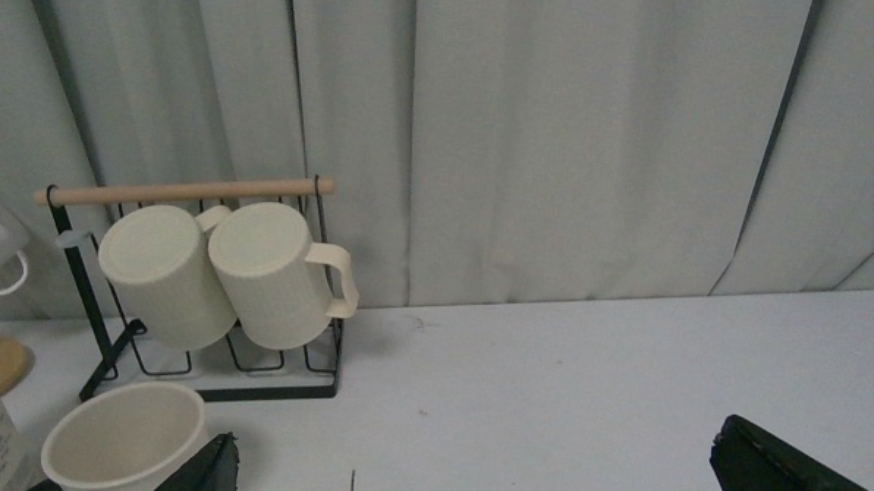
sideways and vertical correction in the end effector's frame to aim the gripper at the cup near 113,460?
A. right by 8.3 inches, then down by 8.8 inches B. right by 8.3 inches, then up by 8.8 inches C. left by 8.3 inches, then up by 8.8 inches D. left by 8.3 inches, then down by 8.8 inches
D

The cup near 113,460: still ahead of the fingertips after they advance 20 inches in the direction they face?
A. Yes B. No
B

